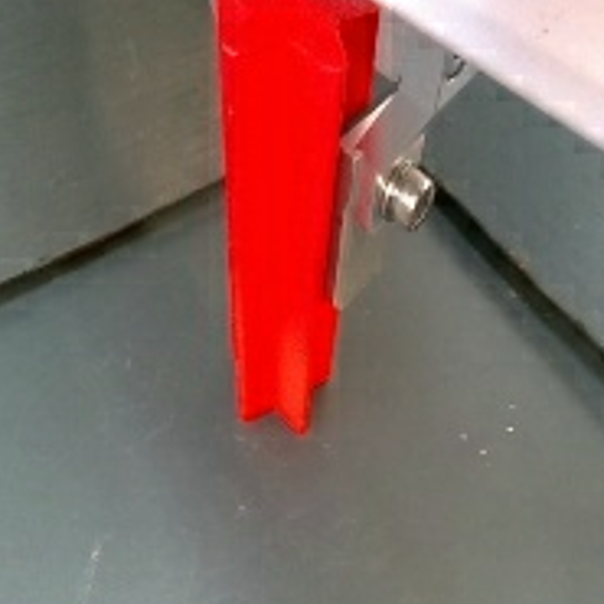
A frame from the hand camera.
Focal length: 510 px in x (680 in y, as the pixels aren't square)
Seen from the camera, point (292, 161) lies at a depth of 12.6 cm.
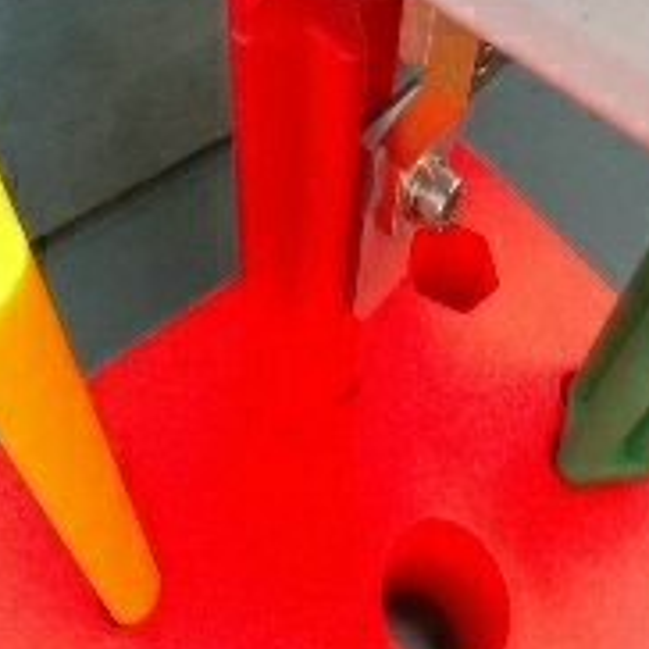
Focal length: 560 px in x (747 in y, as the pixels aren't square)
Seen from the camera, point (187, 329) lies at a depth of 19.3 cm.
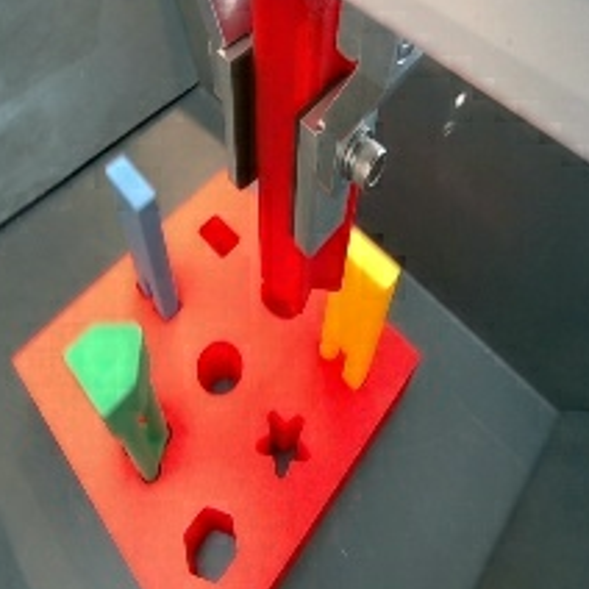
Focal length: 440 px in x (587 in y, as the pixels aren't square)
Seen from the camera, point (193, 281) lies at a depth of 37.0 cm.
